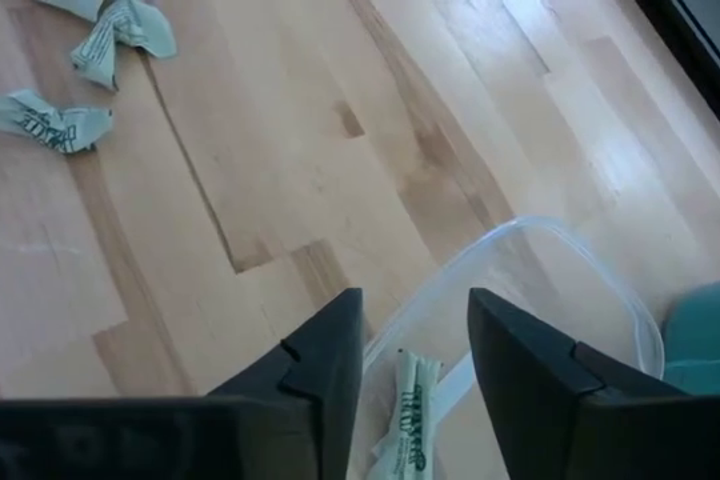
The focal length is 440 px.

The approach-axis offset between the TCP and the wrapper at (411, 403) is 4.9 cm.
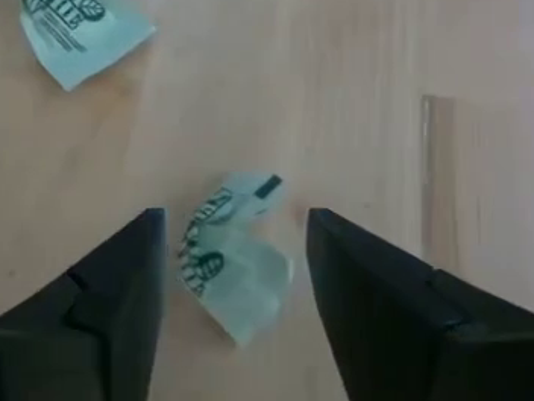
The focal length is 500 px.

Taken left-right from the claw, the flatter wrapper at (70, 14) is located 5.1 cm to the left.
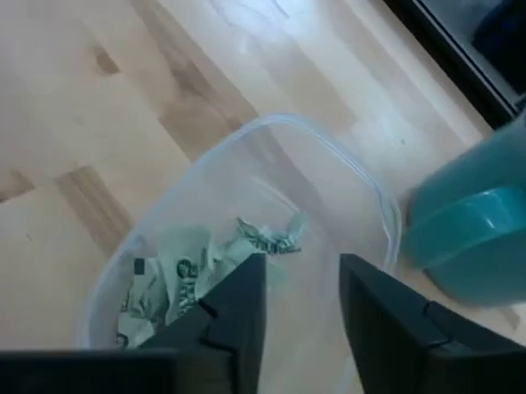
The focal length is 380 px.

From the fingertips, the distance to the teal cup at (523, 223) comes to 12.2 cm.
